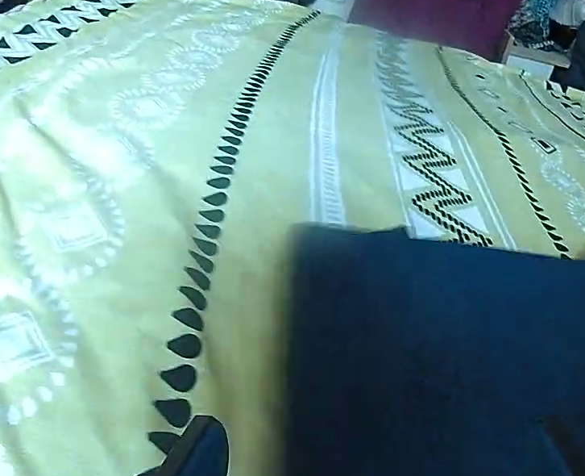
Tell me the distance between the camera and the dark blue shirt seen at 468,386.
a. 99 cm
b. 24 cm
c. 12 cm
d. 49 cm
b
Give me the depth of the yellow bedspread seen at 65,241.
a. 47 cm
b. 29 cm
b
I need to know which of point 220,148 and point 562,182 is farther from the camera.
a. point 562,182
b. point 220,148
a
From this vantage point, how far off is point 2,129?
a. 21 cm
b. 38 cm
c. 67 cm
b
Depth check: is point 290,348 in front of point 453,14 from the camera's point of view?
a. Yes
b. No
a
